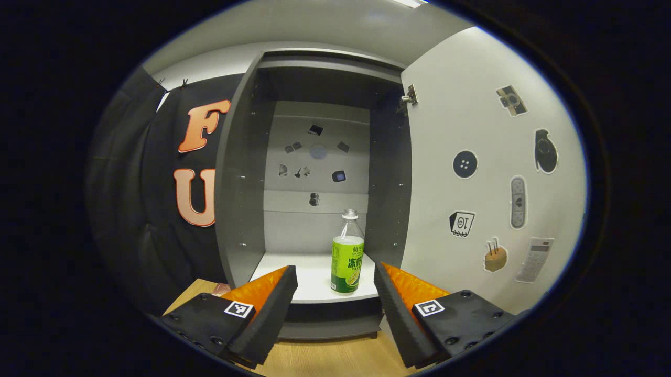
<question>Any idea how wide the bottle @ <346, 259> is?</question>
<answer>Probably around 0.058 meters.</answer>
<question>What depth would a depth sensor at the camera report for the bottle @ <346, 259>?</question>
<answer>About 0.279 meters.</answer>
